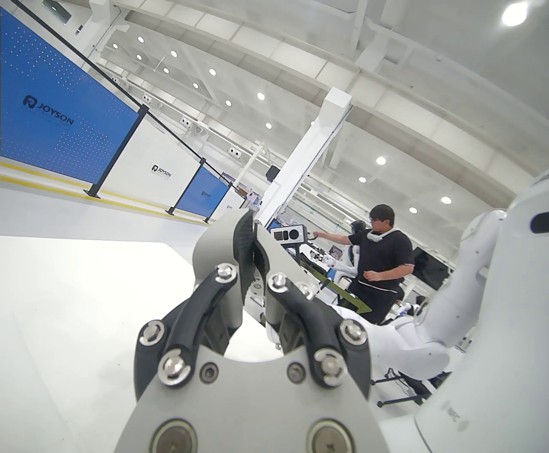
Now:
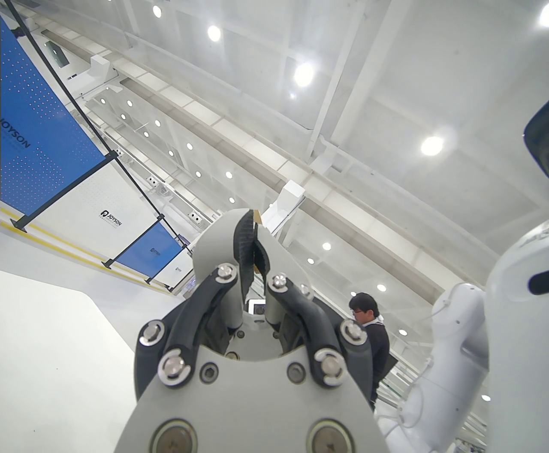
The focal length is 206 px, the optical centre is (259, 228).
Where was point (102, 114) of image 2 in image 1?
[119, 61]
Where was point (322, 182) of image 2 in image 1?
[374, 81]
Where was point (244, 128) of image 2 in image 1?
[268, 32]
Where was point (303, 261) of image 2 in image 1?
[354, 181]
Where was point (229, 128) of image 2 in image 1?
[251, 36]
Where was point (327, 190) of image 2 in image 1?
[379, 91]
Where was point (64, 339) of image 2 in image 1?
[160, 281]
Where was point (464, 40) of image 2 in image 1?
out of view
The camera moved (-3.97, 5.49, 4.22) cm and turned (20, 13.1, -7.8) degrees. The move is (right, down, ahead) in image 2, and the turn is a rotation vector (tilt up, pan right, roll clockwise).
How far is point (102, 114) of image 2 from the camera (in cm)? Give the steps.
In image 1: (119, 61)
Lens distortion: too large to triangulate
Depth ≈ 661.3 cm
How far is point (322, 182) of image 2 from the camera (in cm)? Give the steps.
In image 1: (374, 81)
Lens distortion: too large to triangulate
Depth ≈ 444.8 cm
